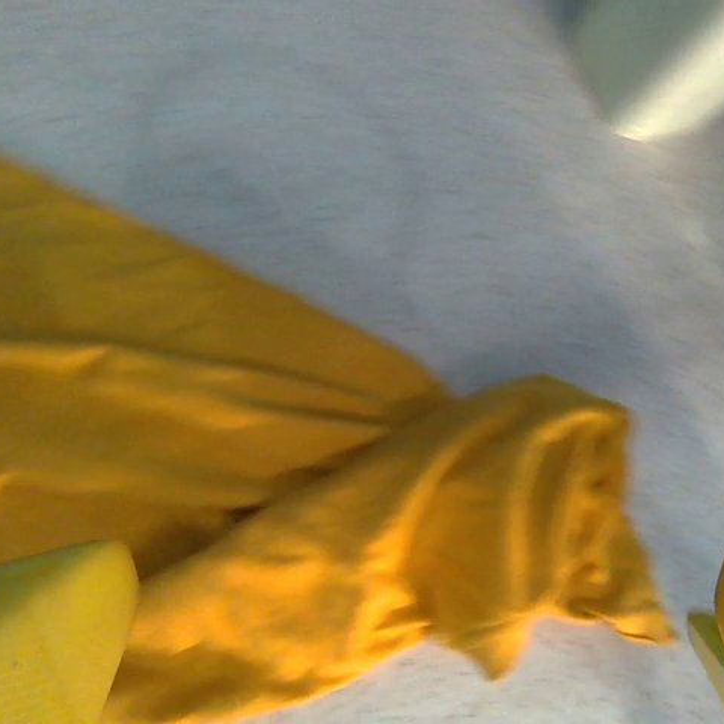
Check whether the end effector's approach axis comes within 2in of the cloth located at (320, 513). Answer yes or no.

no

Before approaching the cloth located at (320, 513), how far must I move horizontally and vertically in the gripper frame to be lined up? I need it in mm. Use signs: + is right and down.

[-48, 114]

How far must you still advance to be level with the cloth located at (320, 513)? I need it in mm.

143

